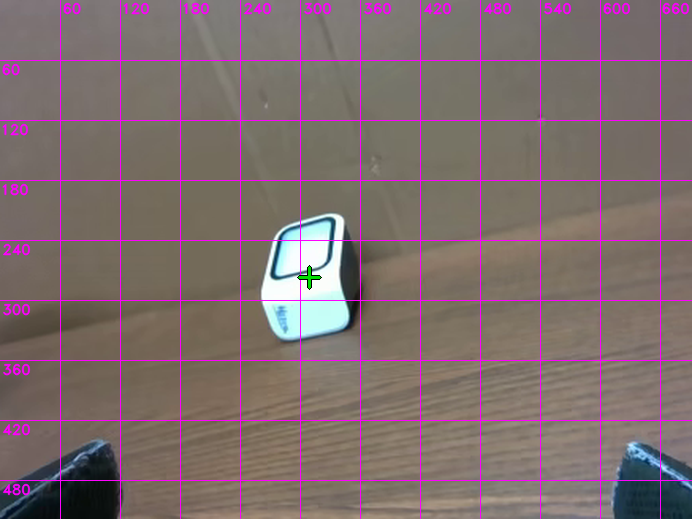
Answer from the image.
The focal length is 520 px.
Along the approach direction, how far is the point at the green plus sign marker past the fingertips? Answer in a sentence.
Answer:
Projected onto the approach axis, the distance from the fingertips to the point at the green plus sign marker comes to 40.5 cm.
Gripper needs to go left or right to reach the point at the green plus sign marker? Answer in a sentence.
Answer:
To grasp the point at the green plus sign marker, the jaws have to slide left.
